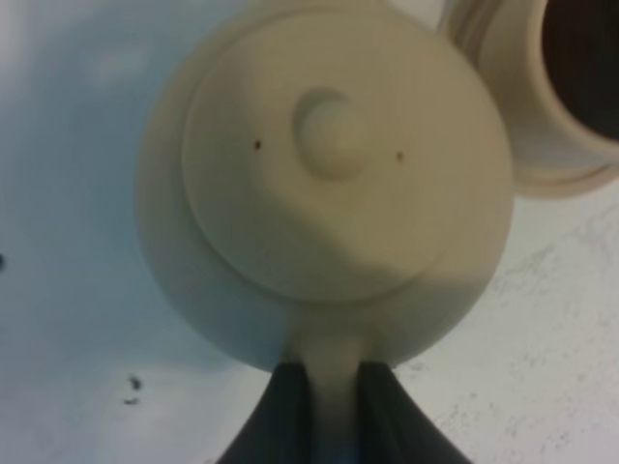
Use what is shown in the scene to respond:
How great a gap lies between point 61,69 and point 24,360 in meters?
0.068

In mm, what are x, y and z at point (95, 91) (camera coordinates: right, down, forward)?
(-50, -32, 139)

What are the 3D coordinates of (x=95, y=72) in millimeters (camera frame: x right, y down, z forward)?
(-50, -36, 139)

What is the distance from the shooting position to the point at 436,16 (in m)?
0.150

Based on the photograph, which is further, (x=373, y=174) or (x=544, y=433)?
(x=544, y=433)

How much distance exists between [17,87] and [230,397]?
0.087 m

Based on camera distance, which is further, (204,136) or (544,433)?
(544,433)

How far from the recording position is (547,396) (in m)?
0.153

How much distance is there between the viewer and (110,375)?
0.139m

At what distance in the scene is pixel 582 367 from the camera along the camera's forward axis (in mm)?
155

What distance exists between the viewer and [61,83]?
0.453 feet

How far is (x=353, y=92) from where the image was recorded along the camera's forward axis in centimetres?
10.8

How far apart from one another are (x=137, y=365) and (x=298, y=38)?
83 millimetres

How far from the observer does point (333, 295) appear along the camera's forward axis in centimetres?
10.7

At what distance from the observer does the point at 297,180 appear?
106 millimetres

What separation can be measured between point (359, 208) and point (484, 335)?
0.064 m

